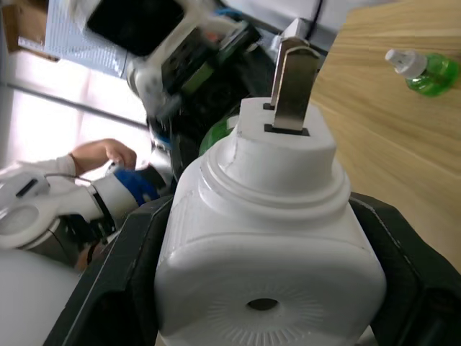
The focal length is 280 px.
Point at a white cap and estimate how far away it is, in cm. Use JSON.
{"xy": [410, 64], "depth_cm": 31.0}
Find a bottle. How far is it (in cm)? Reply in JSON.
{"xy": [431, 73], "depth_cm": 31.6}
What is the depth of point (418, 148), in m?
0.364
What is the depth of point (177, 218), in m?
0.069
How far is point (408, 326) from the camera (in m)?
0.061
